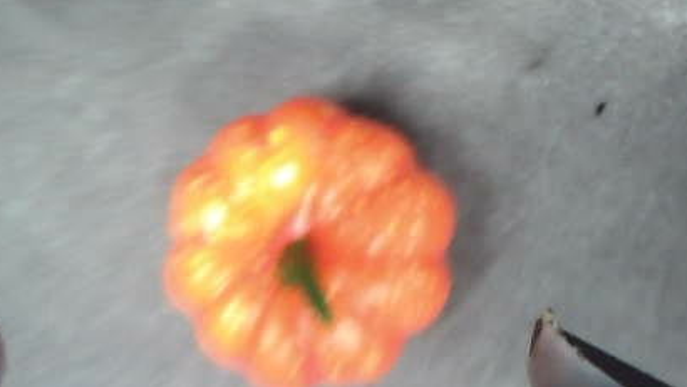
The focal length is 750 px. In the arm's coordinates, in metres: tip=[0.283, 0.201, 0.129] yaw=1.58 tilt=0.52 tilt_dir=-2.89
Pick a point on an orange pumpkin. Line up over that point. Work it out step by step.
Orange pumpkin: pixel (307, 267)
Going straight down, the gripper lands at: (302, 325)
Gap right in the picture ≈ 0.001 m
Gap up in the picture ≈ 0.015 m
Picture right, in the arm's axes = (cos(yaw), sin(yaw)) = (cos(1.58), sin(1.58)) = (-0.009, 1.000)
Picture up, in the arm's axes = (-sin(yaw), cos(yaw)) = (-1.000, -0.009)
Move = gap right * picture right + gap up * picture up = 0.001 * (-0.009, 1.000) + 0.015 * (-1.000, -0.009) = (-0.015, 0.001) m
Goal = tip + move = (0.283, 0.201) + (-0.015, 0.001) = (0.268, 0.202) m
Distance to move = sqrt((-0.015)^2 + 0.001^2) = 0.015 m
Lined up before moving (within 0.02 m)? 0.015 < 0.02, so yes
